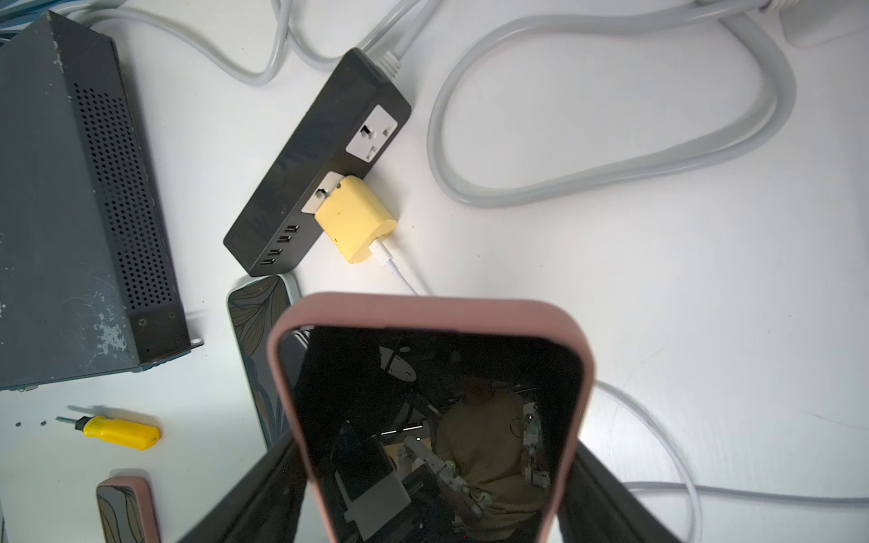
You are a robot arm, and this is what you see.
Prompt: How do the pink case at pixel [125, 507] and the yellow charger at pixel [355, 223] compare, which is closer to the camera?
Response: The yellow charger.

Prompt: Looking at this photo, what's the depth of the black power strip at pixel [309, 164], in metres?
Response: 0.193 metres.

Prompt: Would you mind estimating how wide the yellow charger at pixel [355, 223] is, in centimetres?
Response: 4.3 centimetres.

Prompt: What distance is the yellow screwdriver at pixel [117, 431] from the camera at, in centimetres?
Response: 31.9 centimetres.

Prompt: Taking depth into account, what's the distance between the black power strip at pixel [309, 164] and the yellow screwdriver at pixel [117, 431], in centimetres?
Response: 35.8 centimetres.

